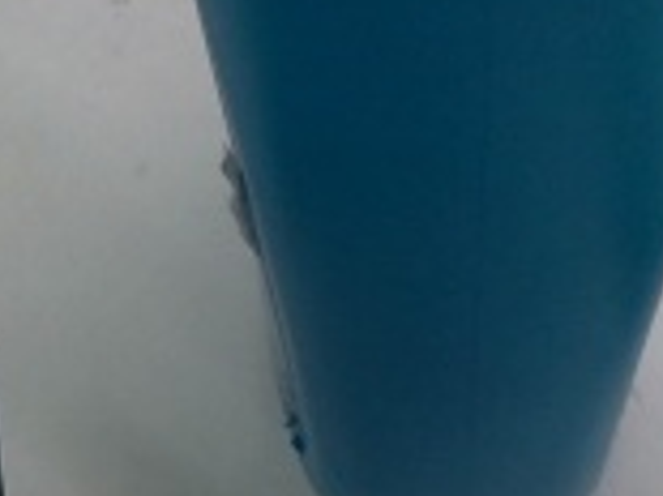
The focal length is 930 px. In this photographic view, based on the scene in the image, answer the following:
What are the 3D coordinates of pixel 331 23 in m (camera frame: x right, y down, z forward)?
(0.000, -0.015, 0.066)

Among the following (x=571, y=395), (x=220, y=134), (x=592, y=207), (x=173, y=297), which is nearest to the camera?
(x=592, y=207)

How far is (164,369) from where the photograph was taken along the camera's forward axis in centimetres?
14.9

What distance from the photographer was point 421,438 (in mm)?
100

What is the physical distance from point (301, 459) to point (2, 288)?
0.216 feet

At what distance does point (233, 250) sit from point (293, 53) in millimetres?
95

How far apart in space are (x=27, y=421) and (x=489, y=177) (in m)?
0.10

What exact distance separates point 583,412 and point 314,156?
0.153 ft

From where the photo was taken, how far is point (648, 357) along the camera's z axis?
5.62 inches

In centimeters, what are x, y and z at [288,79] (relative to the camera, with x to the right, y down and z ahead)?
(-0.3, -1.3, 7.1)

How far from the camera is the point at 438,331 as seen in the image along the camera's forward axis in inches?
3.41

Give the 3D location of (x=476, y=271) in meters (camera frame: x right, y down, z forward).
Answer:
(0.012, 0.002, 0.080)

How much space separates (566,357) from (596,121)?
0.03 m

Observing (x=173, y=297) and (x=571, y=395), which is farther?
(x=173, y=297)

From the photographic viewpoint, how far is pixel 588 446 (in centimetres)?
10.8

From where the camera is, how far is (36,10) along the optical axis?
208 mm

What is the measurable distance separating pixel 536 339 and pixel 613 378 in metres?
0.02

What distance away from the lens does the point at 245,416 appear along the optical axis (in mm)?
142

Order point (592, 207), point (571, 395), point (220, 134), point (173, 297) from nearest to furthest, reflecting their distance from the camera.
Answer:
point (592, 207)
point (571, 395)
point (173, 297)
point (220, 134)

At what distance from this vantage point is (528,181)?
0.07 meters

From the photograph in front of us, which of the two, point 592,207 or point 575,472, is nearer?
point 592,207

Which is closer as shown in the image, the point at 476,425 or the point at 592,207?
the point at 592,207

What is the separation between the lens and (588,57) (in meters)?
0.07
